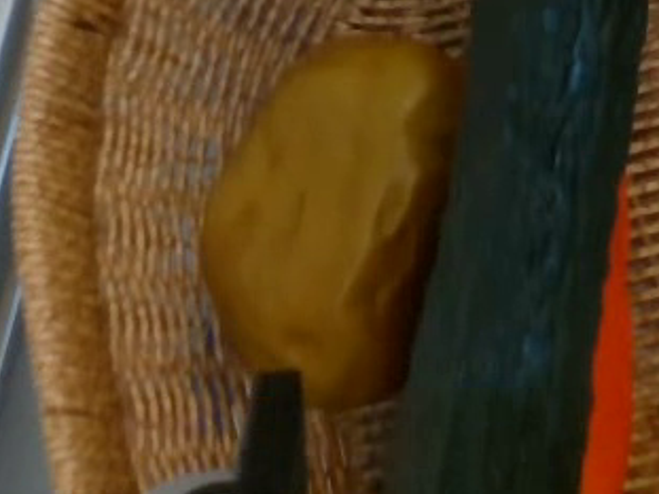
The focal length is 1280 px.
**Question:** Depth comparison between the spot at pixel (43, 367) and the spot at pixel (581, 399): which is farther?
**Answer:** spot at pixel (43, 367)

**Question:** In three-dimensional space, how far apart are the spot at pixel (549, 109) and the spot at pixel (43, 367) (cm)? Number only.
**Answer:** 13.3

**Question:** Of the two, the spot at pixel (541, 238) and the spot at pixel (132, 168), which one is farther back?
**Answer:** spot at pixel (132, 168)

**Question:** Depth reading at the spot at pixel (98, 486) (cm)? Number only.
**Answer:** 29.9

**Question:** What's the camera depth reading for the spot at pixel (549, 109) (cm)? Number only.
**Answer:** 25.6

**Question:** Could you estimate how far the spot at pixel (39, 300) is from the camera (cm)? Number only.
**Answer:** 30.7

